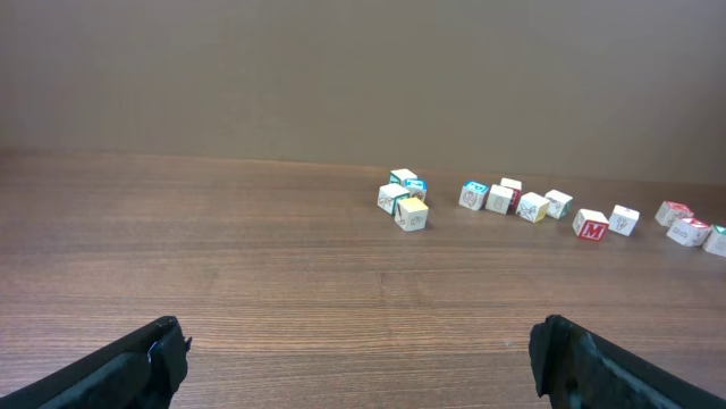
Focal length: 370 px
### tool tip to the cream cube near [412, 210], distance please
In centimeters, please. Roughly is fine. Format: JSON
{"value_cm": 37}

